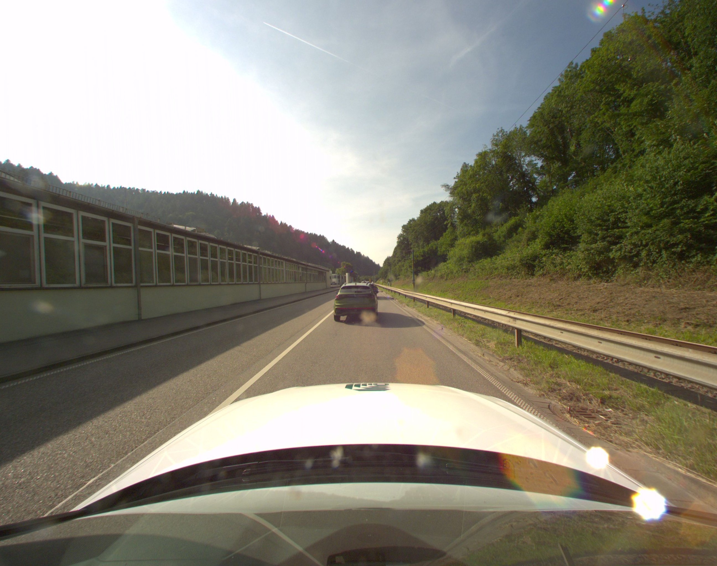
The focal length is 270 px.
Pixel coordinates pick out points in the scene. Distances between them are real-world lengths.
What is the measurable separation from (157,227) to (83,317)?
4.73 m

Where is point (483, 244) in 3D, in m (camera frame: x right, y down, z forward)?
(17.67, -5.32, 39.47)

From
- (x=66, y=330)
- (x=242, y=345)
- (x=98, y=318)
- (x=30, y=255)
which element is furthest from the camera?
(x=98, y=318)

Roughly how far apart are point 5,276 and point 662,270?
2477cm

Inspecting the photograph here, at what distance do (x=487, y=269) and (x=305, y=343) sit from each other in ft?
99.8

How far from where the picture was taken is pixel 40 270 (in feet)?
24.5

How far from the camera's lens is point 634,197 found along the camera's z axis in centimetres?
1464

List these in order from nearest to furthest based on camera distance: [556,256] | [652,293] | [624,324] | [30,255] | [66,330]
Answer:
[30,255] → [66,330] → [624,324] → [652,293] → [556,256]

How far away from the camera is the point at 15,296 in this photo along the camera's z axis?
694cm

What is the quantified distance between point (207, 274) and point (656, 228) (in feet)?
75.4

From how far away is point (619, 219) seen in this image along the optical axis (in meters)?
16.0

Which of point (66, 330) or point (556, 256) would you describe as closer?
point (66, 330)

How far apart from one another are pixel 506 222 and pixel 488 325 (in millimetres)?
51469

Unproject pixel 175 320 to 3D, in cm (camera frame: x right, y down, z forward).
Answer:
(-742, 153, 1057)

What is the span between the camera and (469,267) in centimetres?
3736

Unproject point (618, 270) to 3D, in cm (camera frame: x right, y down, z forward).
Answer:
(1512, -61, 1594)

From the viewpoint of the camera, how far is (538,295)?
18.5 metres

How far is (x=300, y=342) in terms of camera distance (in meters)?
7.01

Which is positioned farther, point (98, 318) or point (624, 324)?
point (624, 324)

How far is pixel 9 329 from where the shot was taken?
6813 millimetres

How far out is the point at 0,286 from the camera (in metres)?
6.63

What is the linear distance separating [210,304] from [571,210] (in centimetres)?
2630

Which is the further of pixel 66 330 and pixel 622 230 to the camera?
pixel 622 230
